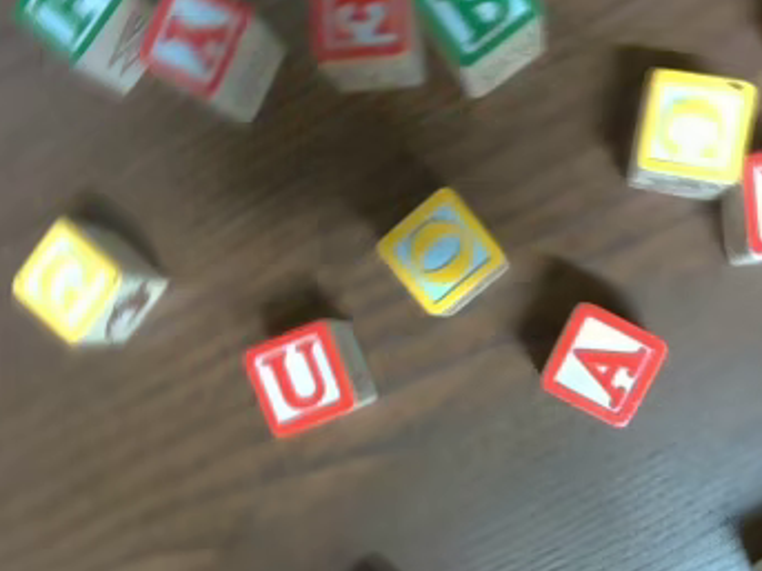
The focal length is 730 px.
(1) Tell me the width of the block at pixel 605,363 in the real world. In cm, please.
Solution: It's about 3.1 cm across.
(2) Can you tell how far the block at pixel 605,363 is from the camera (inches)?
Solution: About 8.7 in from the camera.
